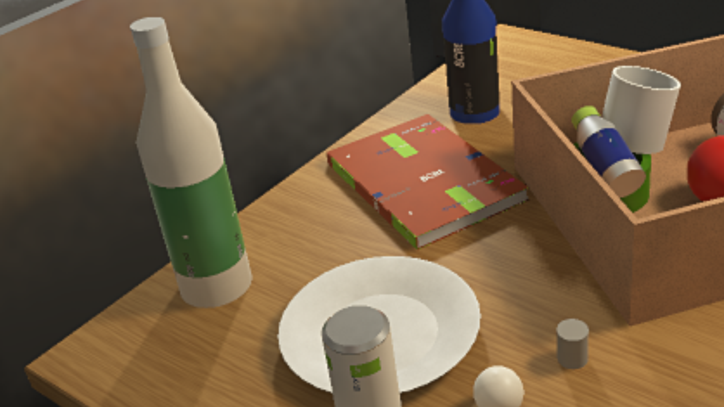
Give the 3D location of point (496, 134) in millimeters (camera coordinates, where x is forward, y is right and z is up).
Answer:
(1169, 174, 90)

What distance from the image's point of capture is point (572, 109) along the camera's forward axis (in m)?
1.064

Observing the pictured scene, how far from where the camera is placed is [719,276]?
0.847 meters

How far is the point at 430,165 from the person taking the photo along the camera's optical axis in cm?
109.4

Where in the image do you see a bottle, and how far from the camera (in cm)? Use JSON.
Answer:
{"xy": [607, 153], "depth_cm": 93.3}

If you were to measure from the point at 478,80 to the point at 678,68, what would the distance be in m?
0.248

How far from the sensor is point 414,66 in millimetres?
2904

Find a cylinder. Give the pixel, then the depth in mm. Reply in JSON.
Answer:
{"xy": [572, 343], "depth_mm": 802}

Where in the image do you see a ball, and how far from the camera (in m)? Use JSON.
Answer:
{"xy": [497, 392], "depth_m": 0.761}

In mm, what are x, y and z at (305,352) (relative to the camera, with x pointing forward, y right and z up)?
(866, -52, -139)

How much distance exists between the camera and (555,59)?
4.336ft

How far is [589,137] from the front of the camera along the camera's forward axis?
3.128 ft

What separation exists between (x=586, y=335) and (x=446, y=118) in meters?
0.482

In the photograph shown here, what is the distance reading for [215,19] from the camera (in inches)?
48.95

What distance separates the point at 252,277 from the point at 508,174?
0.318 m

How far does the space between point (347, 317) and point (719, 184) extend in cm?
45.8

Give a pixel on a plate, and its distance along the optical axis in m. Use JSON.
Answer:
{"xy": [411, 303], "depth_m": 0.915}

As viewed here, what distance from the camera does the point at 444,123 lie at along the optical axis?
3.959ft
